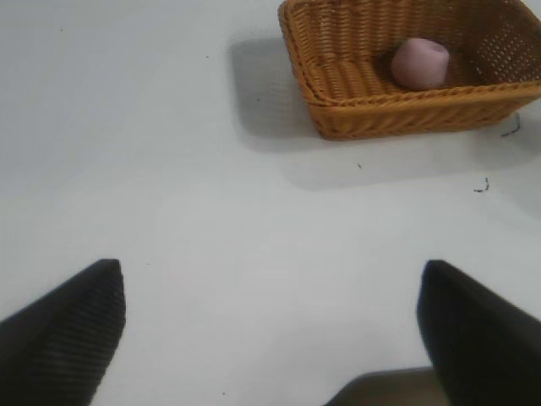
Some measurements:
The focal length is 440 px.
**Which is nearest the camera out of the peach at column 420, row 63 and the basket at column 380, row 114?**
the basket

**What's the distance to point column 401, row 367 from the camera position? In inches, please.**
about 12.2 in

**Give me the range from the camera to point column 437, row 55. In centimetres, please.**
about 45.1 cm

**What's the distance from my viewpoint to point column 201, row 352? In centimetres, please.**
about 31.5 cm

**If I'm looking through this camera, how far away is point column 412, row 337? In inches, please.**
about 12.8 in

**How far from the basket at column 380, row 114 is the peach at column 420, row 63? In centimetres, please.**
about 11.1 cm

